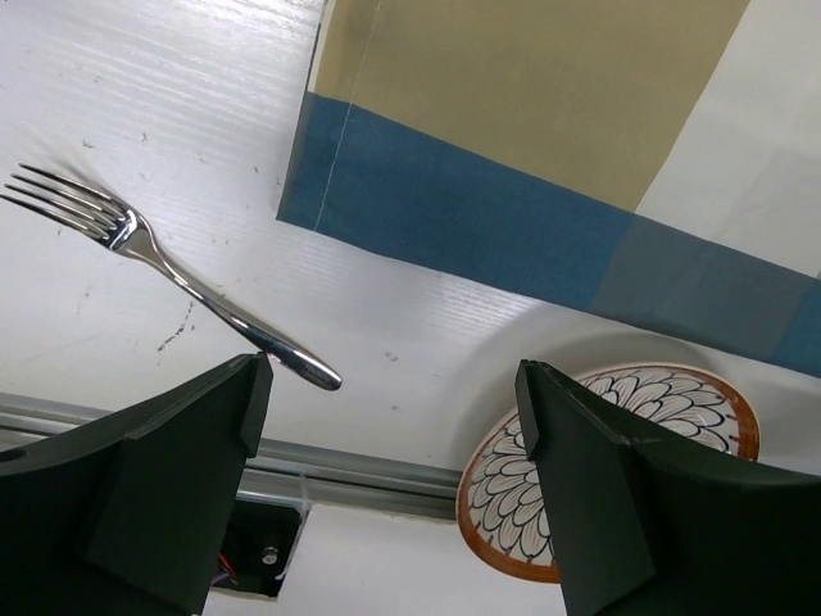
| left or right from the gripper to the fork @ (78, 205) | left |
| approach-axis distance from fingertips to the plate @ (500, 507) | 41 millimeters |
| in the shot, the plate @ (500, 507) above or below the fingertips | below |
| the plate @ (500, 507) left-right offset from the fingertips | right: 71 millimeters |
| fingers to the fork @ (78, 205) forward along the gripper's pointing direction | 111 millimeters |
